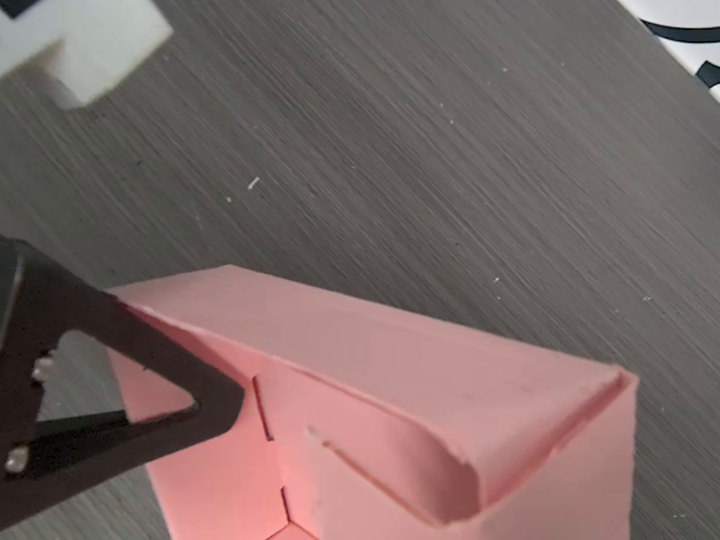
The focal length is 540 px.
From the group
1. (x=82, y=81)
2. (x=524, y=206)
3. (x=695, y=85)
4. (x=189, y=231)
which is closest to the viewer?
(x=82, y=81)

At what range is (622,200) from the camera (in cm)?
39.1

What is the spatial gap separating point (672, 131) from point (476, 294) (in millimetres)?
243

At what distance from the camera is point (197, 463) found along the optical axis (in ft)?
0.662

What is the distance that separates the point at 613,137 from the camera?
0.419 metres

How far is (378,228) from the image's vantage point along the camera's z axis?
0.363 meters

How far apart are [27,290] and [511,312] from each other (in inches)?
10.32

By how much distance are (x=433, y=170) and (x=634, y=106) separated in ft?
0.651

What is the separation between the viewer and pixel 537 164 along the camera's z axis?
399 mm

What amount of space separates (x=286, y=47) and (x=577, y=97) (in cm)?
22.4

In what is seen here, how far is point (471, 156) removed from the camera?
1.299ft

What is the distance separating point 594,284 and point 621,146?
0.129 m

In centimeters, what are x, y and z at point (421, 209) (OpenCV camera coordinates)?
(4.4, -3.7, 37.2)

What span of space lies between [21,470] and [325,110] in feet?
0.966

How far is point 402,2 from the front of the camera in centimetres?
45.8

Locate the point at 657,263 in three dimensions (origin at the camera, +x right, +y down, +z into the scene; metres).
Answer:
(0.220, -0.006, 0.367)

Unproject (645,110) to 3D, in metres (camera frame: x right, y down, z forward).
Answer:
(0.244, -0.129, 0.437)

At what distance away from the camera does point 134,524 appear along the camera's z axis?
28.1cm

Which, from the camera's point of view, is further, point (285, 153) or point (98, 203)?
point (285, 153)

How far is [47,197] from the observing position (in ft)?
1.174

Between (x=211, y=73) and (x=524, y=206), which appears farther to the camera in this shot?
(x=211, y=73)

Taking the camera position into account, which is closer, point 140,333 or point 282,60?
point 140,333

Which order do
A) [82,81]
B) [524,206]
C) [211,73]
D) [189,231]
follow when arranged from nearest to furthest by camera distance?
1. [82,81]
2. [189,231]
3. [524,206]
4. [211,73]
